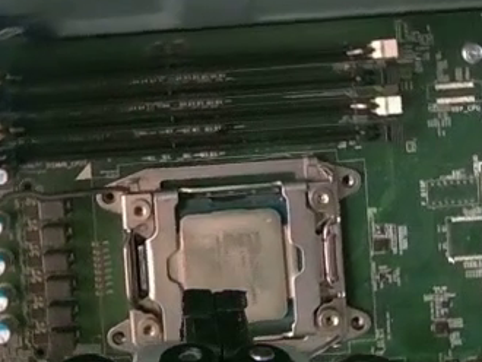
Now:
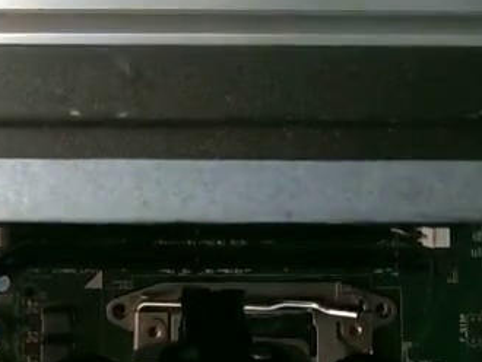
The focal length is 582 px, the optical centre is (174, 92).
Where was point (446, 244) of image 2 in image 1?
[398, 110]
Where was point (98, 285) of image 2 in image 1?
[88, 176]
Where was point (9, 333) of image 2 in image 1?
[12, 224]
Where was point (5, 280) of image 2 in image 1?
[3, 174]
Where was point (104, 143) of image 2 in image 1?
out of view
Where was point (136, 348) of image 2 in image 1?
[125, 227]
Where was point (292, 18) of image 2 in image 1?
out of view
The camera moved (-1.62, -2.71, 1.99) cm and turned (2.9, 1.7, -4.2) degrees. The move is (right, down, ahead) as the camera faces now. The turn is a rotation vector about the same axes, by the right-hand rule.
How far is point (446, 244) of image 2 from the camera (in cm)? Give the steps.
In image 1: (398, 110)
Lens distortion: small
Corrected for the turn = (398, 110) rotated by (-2.9, -1.7, 4.2) degrees = (376, 155)
Disparity in y = 155 - 244 = -89 px
Pixels from centre = 155 - 92 = 63 px
Depth = (focal length × move down - pixels from centre × move ahead) / disparity = (582 × (-2.71) - 63 × 1.99) / (-89) = (-1577.22 - 125.37) / (-89) = -1702.59 / (-89) = 19.1 cm
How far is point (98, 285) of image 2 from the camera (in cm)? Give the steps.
In image 1: (88, 176)
Lens distortion: small
Corrected for the turn = (88, 176) rotated by (-2.9, -1.7, 4.2) degrees = (62, 200)
Disparity in y = 200 - 285 = -85 px
Pixels from centre = 200 - 92 = 108 px
Depth = (focal length × move down - pixels from centre × move ahead) / disparity = (582 × (-2.71) - 108 × 1.99) / (-85) = (-1577.22 - 214.92) / (-85) = -1792.14 / (-85) = 21.1 cm
